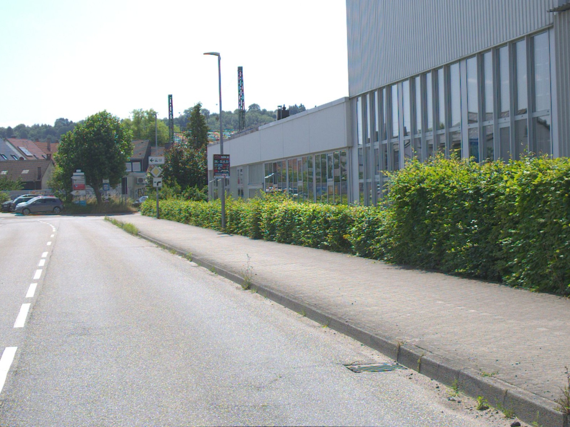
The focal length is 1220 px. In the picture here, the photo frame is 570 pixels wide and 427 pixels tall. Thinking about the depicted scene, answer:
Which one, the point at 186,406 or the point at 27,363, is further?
the point at 27,363

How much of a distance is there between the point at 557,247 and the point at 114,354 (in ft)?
20.2

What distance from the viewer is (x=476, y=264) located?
18201mm

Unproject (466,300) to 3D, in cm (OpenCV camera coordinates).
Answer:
(222, 106, 1499)

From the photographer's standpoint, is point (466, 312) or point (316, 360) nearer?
point (316, 360)

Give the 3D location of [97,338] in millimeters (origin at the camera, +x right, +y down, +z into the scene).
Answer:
(-2029, 1343, 13172)

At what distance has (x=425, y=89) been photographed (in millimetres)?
31069

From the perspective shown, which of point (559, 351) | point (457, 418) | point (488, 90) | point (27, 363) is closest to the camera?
point (457, 418)

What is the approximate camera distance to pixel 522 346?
10.8m

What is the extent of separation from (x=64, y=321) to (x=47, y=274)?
959cm

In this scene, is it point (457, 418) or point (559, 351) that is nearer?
point (457, 418)

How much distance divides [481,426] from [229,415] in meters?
1.72

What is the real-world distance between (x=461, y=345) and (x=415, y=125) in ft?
70.1

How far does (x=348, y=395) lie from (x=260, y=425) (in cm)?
139

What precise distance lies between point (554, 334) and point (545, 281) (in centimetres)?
415

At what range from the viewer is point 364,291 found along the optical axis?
1691cm

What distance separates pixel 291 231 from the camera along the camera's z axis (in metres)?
33.5

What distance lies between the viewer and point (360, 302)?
15.5 metres

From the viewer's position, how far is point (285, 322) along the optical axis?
14869mm

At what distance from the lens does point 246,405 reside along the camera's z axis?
8.92 meters

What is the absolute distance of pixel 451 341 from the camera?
1139cm

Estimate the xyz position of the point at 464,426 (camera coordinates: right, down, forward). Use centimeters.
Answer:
(120, 142, 820)

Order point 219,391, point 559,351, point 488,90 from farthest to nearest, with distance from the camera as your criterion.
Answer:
point 488,90 → point 559,351 → point 219,391
